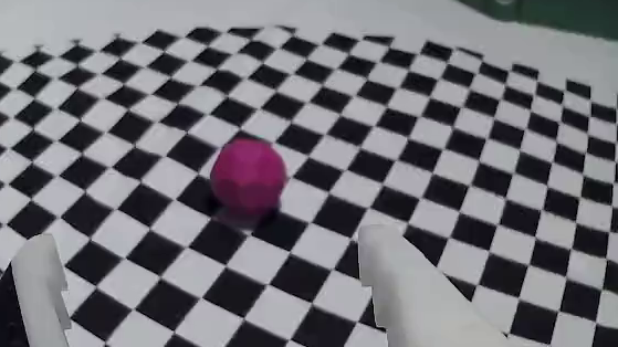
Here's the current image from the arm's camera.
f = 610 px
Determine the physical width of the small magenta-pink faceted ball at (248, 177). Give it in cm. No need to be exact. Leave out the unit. 3
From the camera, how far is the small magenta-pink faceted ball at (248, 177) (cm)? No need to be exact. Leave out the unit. 25
